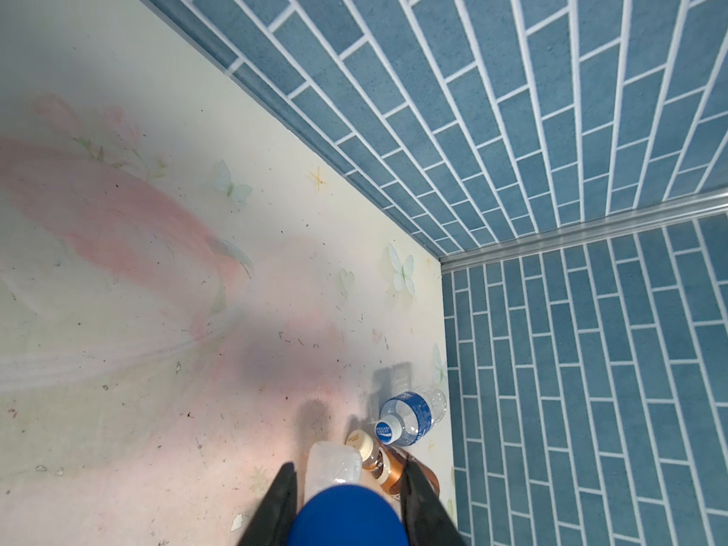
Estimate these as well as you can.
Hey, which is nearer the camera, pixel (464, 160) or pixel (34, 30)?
pixel (34, 30)

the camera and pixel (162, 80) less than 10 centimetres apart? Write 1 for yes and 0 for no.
0

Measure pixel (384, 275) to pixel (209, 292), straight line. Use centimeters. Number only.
32.3

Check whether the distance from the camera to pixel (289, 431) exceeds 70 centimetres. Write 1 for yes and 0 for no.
0

